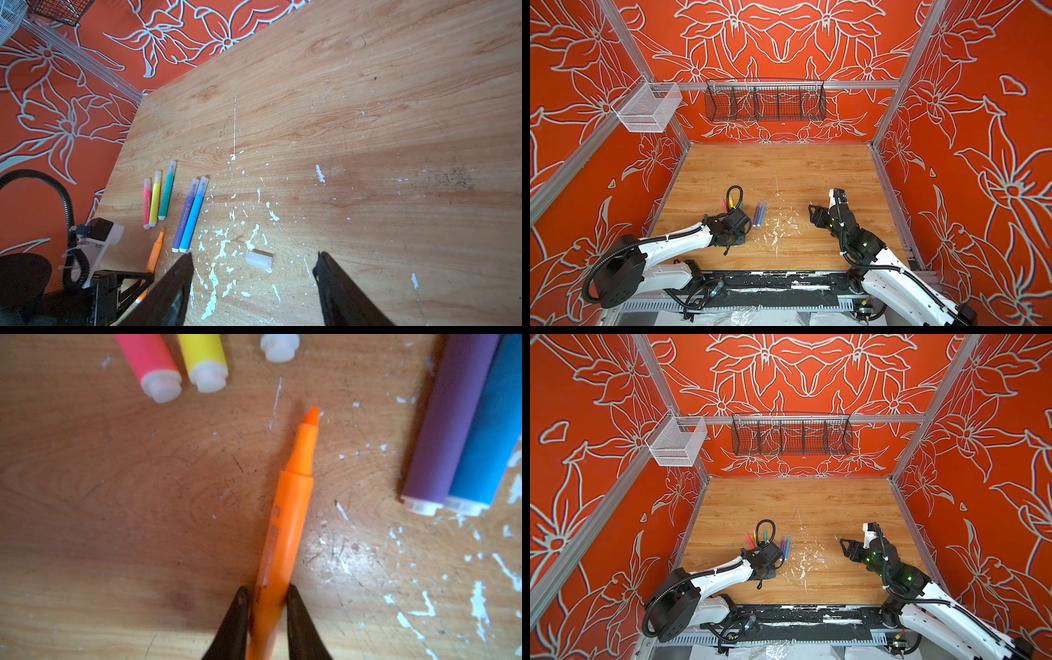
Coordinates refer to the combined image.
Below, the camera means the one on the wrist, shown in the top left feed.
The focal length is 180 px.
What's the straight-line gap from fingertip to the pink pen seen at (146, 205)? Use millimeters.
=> 444 millimeters from the fingertips.
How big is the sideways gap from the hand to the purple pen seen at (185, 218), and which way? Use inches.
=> Probably 5.3 inches left.
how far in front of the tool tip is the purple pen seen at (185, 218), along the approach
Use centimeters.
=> 21.2 centimeters ahead.
